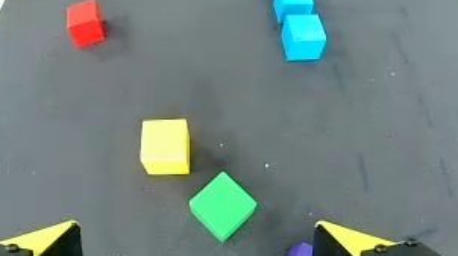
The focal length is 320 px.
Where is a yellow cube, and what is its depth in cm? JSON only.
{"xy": [163, 137], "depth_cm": 21.0}
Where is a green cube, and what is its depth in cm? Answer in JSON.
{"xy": [223, 205], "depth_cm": 18.8}
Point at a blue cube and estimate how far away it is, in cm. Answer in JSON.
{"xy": [305, 35], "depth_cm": 25.1}
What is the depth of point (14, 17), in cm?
32.7
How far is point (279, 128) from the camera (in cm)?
24.4
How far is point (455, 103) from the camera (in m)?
0.25
